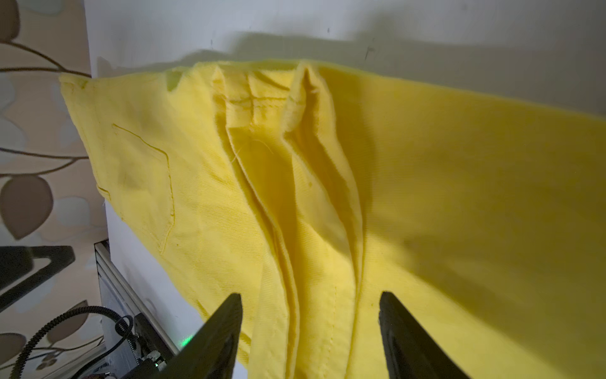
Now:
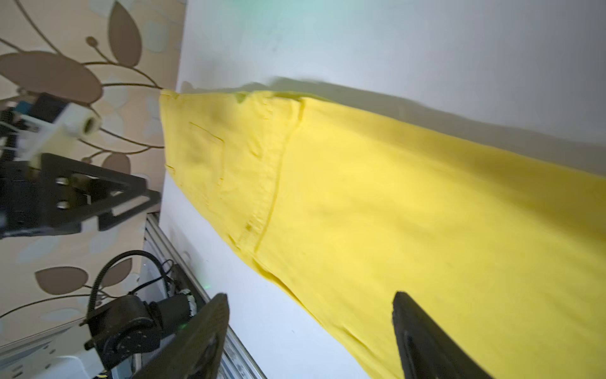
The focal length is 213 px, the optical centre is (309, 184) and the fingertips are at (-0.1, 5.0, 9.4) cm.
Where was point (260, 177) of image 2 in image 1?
[232, 216]
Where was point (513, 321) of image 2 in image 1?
out of view
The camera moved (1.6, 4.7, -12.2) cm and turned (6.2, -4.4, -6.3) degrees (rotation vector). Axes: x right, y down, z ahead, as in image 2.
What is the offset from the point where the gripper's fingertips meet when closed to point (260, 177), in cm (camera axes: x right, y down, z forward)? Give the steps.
Match in image 1: (232, 216)
Lens distortion: small
Without the rotation = (232, 216) rotated by (-6.2, 4.4, 6.3) degrees = (244, 231)
Parallax in y = 231 − 177 = 54 px
Pixels from centre = 231 − 184 = 47 px
Depth = (focal length × move down − pixels from centre × move ahead) ÷ parallax = (213 × 4.7 − 47 × (-12.2)) ÷ 54 = (1001.1 − (-573.4)) ÷ 54 = 1574.5 ÷ 54 = 29.2 cm
Right of the camera = (x − centre x) × depth ÷ focal length = (260 − 309) × 29.2 ÷ 213 = -6.7 cm
Down from the camera = (y − centre y) × depth ÷ focal length = (177 − 184) × 29.2 ÷ 213 = -1.0 cm
From the fingertips = (right, down, depth) − fingertips = (-6.7, -1.0, 29.2) − (-0.1, 5.0, 9.4) = (-6.6, -6.0, 19.8) cm
Is that point where the fingertips would close? no
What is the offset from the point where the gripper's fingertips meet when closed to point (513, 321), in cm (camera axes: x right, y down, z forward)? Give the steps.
Match in image 1: out of view, so can't triangulate
Estimated depth ≈ 14.1 cm
Right of the camera ≈ 13.5 cm
Down from the camera ≈ 8.5 cm
From the fingertips = (right, down, depth) − fingertips = (13.5, 8.5, 14.1) − (-0.1, 5.0, 9.4) = (13.6, 3.5, 4.7) cm
Is that point where the fingertips would close? no
